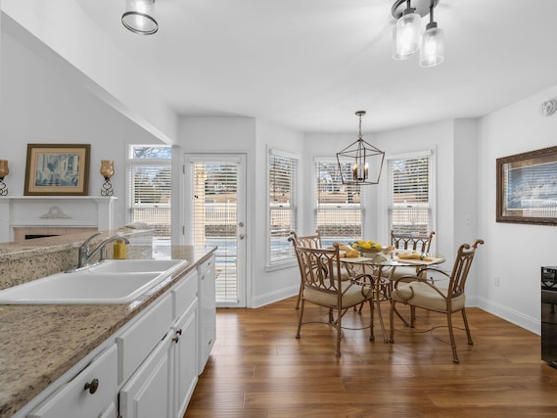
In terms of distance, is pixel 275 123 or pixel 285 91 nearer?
pixel 285 91

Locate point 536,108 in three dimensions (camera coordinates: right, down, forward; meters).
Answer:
(2.76, -1.08, 3.34)

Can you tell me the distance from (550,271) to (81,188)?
230 inches

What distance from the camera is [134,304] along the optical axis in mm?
1158

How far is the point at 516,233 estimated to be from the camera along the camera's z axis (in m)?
3.59

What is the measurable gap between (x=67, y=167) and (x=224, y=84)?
11.1ft

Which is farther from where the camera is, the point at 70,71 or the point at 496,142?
the point at 496,142

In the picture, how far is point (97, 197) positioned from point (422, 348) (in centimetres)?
471

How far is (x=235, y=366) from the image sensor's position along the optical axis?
2.57m

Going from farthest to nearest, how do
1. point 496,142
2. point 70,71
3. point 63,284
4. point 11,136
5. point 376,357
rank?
point 11,136 > point 496,142 > point 376,357 > point 70,71 > point 63,284

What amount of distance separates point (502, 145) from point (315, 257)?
2.71 meters

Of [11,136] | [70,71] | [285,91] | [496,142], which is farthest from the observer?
[11,136]

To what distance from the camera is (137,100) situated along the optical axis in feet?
8.93

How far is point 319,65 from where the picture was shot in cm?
267

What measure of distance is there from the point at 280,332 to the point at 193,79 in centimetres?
270

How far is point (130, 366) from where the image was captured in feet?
3.63

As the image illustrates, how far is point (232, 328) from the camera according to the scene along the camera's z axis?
3.39m

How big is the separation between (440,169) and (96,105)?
531 centimetres

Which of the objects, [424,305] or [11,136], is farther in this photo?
[11,136]

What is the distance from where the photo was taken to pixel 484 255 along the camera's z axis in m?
4.07

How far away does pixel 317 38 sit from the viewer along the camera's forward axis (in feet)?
7.37

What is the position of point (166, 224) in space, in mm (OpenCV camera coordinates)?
(-1803, 251, 4972)

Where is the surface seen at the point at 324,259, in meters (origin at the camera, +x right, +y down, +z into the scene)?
(0.51, 0.56, 3.43)
